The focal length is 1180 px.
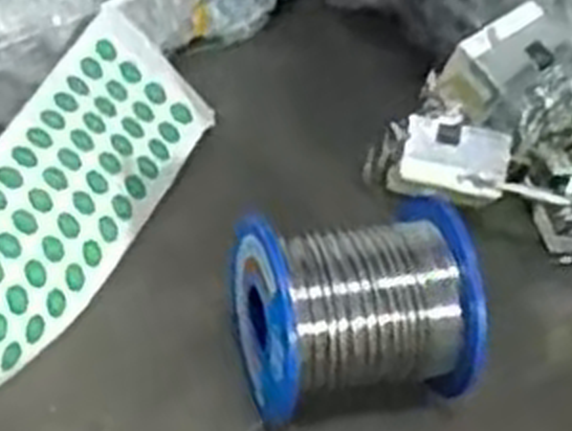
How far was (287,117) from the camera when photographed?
0.513 meters

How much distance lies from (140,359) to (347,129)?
17.1cm

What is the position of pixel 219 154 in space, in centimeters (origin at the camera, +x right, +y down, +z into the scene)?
(-2.7, -2.5, 47.6)

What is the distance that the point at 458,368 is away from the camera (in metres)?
0.370

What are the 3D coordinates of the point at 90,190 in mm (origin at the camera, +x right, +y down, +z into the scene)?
(-69, -9, 417)

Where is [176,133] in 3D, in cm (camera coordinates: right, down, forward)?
(-4.3, -3.2, 46.6)

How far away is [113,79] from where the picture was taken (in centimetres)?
45.9

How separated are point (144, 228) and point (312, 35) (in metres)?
0.165

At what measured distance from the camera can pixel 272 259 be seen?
35.2cm

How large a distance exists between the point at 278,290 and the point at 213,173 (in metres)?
0.126

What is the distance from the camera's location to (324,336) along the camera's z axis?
35.4cm

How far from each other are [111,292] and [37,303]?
0.113 feet

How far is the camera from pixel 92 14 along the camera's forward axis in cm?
46.9

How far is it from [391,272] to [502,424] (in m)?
0.062

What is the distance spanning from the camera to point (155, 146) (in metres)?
0.453

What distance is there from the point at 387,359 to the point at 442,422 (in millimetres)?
35

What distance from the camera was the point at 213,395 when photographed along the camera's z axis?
14.99 inches

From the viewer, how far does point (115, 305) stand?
0.404 m
